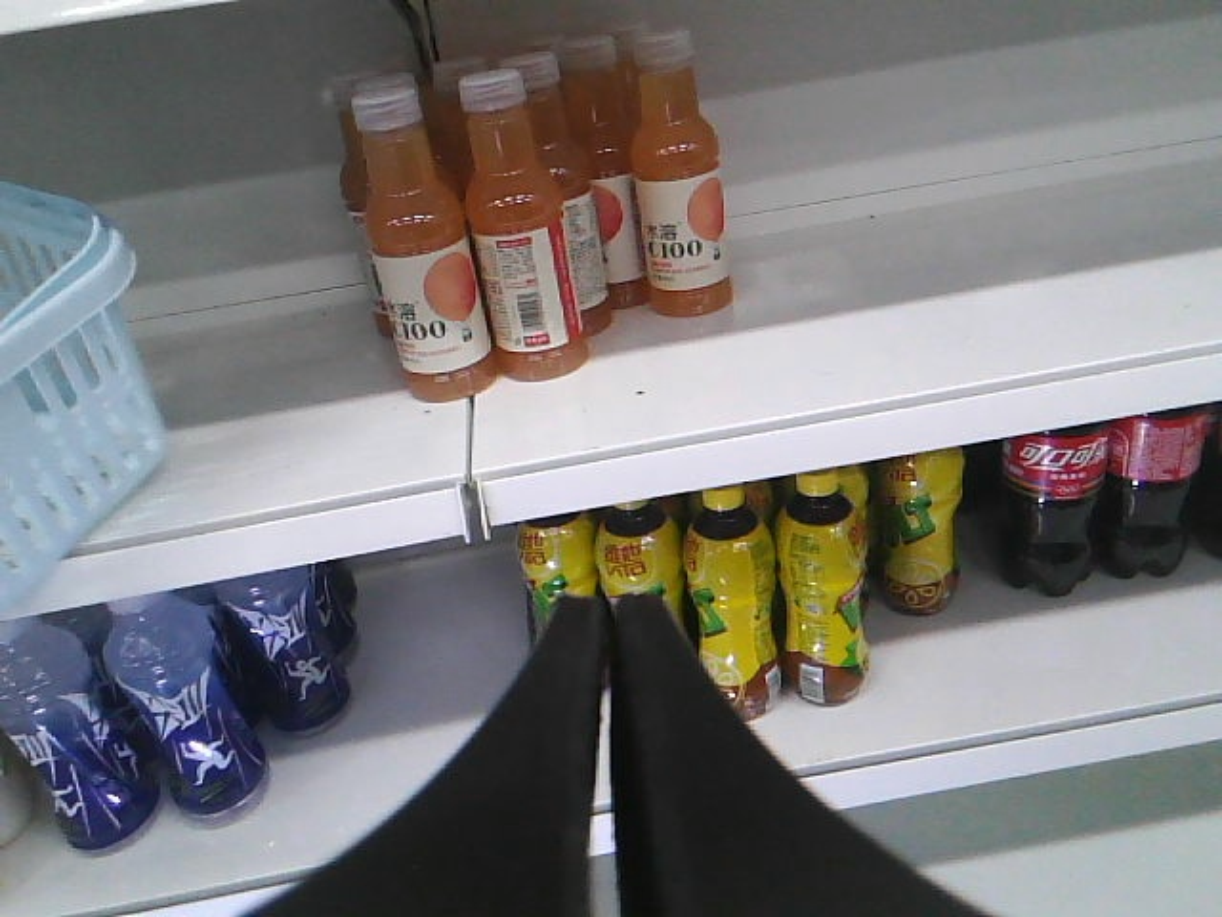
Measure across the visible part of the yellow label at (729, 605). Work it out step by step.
Physical size ≈ 5.4 cm
Edges: (698, 608), (770, 603)
Size in pixels = √((770 - 698)² + (608 - 603)²) = 72 px
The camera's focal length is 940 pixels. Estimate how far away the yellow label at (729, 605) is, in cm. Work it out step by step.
Depth = focal length × physical size / size in pixels = 940 × 5.4 / 72 = 70.5 cm
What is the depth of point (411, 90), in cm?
57.6
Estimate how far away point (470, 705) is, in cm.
80.9
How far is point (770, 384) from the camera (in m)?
0.602
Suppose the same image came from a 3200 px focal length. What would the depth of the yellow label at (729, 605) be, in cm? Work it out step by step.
Depth = focal length × physical size / size in pixels = 3200 × 5.4 / 72 = 240.0 cm
